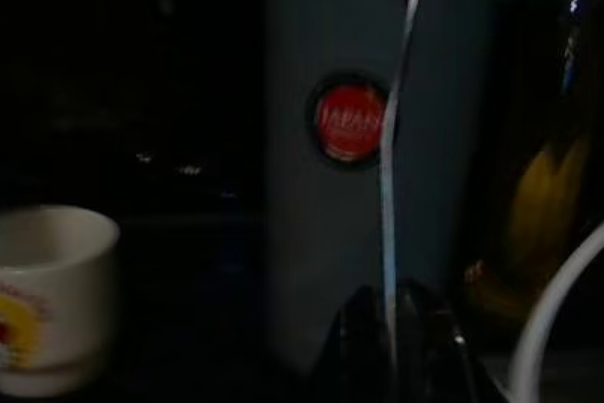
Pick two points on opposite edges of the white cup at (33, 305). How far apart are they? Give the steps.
Physical size ≈ 10.5 cm
Edges: (33, 208), (33, 396)
Apparent size = 396 − 208 = 188 px
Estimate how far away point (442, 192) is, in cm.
31.4
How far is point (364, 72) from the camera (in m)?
0.273
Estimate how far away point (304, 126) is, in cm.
29.0
